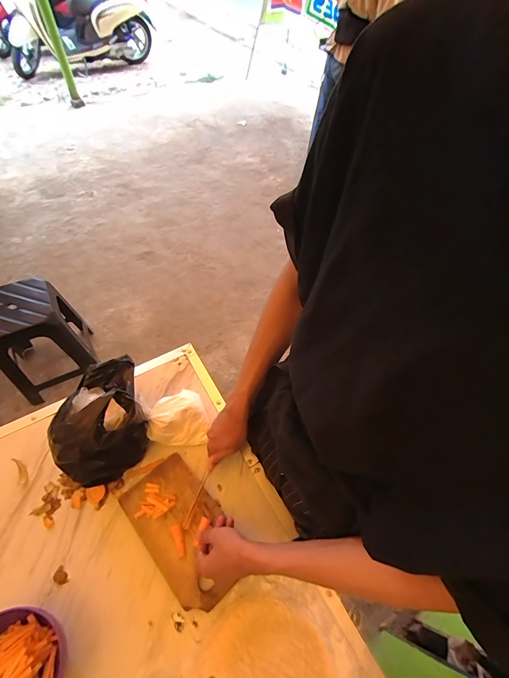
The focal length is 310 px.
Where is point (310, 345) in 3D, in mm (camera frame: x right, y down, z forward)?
(63, 8, 344)

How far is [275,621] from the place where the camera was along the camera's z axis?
0.511 meters

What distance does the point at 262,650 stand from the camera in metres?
0.489

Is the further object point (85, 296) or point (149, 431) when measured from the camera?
point (85, 296)

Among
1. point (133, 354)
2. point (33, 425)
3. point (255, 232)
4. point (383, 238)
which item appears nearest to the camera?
point (383, 238)

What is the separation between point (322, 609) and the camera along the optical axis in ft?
1.718

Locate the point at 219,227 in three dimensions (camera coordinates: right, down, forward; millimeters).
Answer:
(-250, -789, 2181)

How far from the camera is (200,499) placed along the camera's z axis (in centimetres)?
58.9

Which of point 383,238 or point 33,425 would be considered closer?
point 383,238

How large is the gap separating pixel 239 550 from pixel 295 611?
19.8 centimetres

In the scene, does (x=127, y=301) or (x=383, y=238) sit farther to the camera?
(x=127, y=301)

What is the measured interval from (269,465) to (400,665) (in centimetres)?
62.6

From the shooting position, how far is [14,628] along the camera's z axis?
0.457m

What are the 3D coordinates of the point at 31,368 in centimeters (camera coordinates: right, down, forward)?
(-108.2, 14.3, 149.7)

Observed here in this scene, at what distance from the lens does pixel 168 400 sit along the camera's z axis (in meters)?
0.647

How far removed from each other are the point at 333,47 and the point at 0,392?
9.183 ft

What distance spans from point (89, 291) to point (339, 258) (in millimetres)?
1843

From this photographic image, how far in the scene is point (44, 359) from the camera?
1533 millimetres

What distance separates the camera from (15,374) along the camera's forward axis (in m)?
1.230

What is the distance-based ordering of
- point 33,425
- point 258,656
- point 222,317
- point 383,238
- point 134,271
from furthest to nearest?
point 134,271 → point 222,317 → point 33,425 → point 258,656 → point 383,238

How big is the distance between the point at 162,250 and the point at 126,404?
1.701 m

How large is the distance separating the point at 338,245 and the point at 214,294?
1.577 m

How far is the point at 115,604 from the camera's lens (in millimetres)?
509
